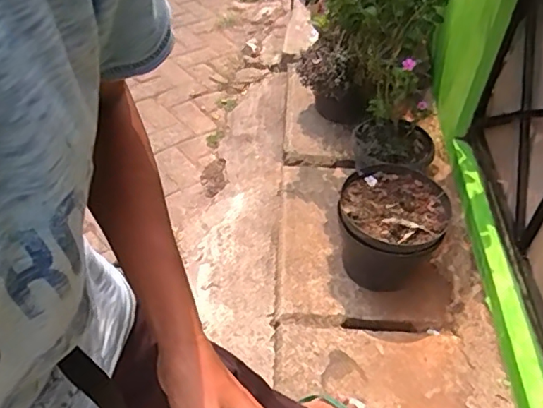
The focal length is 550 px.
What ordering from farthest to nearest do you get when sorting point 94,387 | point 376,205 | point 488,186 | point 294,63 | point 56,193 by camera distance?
point 294,63 > point 488,186 > point 376,205 > point 94,387 > point 56,193

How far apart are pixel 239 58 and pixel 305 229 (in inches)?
47.38

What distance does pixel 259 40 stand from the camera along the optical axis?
2.66m

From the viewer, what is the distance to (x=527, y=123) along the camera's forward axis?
54.10 inches

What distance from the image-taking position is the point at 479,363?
51.51 inches

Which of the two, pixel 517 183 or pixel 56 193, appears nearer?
pixel 56 193

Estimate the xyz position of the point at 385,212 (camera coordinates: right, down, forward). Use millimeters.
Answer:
(282, 20, 1354)

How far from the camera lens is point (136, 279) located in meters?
0.41

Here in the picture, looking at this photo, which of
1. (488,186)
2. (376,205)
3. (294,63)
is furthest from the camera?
(294,63)

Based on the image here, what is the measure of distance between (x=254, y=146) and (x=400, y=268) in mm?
712

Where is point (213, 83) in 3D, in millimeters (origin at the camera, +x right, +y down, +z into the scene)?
(-254, -525, 2392)

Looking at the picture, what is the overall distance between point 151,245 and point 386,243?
3.108 feet

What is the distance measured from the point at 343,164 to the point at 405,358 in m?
0.70

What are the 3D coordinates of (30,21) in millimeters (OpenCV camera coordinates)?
(-101, -76, 230)

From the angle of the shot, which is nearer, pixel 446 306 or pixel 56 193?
pixel 56 193

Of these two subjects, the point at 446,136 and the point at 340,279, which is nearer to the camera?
the point at 340,279

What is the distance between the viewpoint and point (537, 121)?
132.1 centimetres

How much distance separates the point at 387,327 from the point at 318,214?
402mm

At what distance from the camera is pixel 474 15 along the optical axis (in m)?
1.57

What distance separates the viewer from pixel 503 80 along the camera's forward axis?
1.52 metres

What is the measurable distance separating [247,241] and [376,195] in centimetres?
42.9

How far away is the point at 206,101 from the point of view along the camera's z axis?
2297 mm

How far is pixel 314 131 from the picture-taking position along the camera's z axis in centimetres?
193.1
